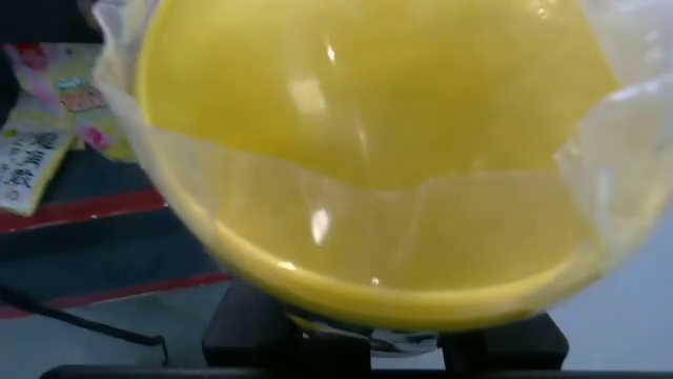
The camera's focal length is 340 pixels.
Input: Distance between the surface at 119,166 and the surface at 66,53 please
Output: 19.7 cm
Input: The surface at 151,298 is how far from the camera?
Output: 97.3 cm
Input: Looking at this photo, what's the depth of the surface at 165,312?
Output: 96.2 cm
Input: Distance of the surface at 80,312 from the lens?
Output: 95.0 cm
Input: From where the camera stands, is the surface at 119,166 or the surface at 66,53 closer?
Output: the surface at 66,53
